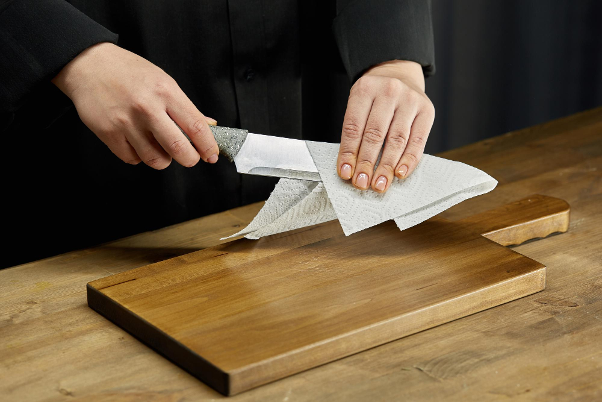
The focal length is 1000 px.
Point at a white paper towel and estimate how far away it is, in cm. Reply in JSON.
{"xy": [365, 204], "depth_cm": 87.3}
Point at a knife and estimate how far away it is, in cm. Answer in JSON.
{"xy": [265, 154], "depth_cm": 88.2}
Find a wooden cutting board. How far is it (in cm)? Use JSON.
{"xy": [322, 289], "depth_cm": 79.7}
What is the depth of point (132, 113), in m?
0.825
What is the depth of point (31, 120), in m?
0.909
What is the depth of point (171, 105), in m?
0.830
